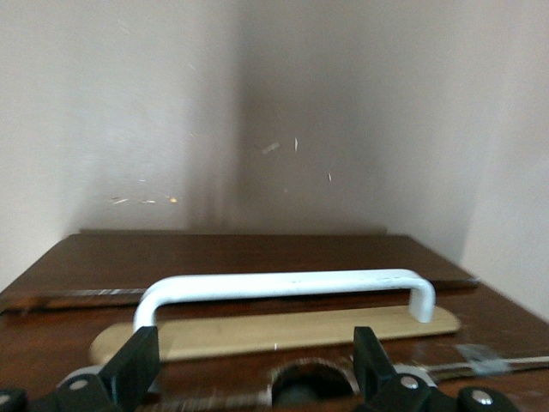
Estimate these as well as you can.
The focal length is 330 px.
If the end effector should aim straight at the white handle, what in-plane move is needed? 3.0cm to the left, 2.3cm up
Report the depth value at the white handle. 16.4cm
